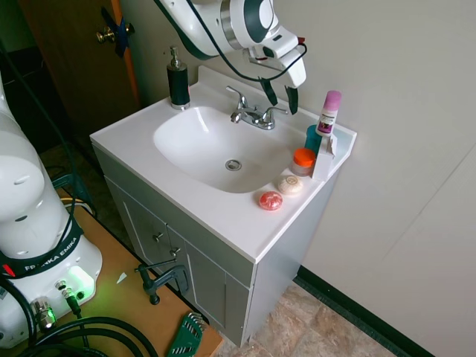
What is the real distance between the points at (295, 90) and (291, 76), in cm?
7.9
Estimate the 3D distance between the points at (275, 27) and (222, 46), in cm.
14.0
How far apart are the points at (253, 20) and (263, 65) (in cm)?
19.4
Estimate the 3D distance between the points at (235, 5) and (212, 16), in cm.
5.0
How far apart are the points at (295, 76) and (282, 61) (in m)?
0.04
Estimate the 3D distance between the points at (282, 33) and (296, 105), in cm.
18.0
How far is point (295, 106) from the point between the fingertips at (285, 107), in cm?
5.4
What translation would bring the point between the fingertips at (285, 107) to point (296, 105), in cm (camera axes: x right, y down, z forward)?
2.0, 0.7, -5.1
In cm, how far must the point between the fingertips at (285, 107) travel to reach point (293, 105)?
5.8
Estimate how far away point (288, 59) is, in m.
0.63
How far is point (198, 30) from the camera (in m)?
0.56
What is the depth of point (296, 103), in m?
0.75
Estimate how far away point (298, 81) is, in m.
0.66
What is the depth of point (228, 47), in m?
0.58
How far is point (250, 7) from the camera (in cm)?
51.8
